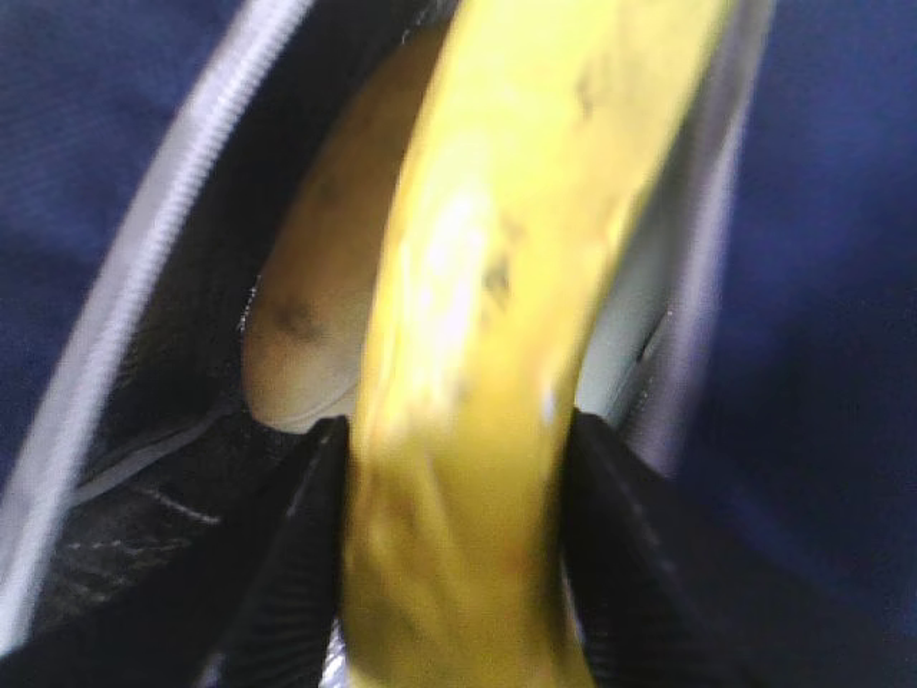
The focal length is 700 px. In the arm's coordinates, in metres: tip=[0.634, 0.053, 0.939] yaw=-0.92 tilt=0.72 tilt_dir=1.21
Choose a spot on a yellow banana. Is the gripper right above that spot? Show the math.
Yellow banana: pixel (487, 346)
Going straight down, the gripper lands at: (455, 465)
Error right in the image ~ 0.016 m
Error up in the image ~ 0.016 m
Image right, in the arm's axes = (cos(yaw), sin(yaw)) = (cos(-0.92), sin(-0.92)) = (0.606, -0.796)
Image up, in the arm's axes = (-sin(yaw), cos(yaw)) = (0.796, 0.606)
Move = error right * image right + error up * image up = 0.016 * (0.606, -0.796) + 0.016 * (0.796, 0.606) = (0.022, -0.003) m
Target = tip + move = (0.634, 0.053) + (0.022, -0.003) = (0.656, 0.050) m
Distance to move = sqrt(0.022**2 + (-0.003)**2) = 0.022 m
Lined up (within 0.02 m)? 0.022 >= 0.02, so no
